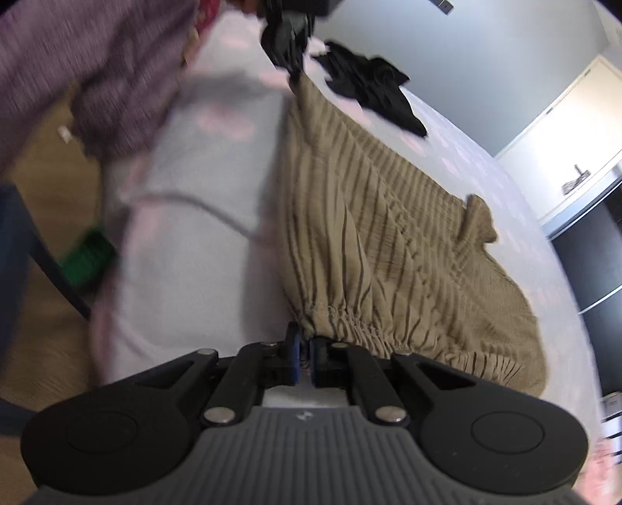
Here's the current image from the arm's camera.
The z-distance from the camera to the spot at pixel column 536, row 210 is 1.85 metres.
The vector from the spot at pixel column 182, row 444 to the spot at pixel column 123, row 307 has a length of 0.13 metres.
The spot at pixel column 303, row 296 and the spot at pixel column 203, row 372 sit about 0.09 metres from each other.
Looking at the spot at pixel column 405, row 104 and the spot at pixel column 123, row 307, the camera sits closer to the spot at pixel column 123, row 307.
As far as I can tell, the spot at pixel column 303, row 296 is 0.16 metres from the camera.
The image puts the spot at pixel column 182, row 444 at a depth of 0.04 metres.
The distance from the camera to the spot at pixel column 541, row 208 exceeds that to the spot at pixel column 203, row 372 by 1.73 metres.
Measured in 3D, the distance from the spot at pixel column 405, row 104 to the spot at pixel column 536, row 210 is 2.12 metres.
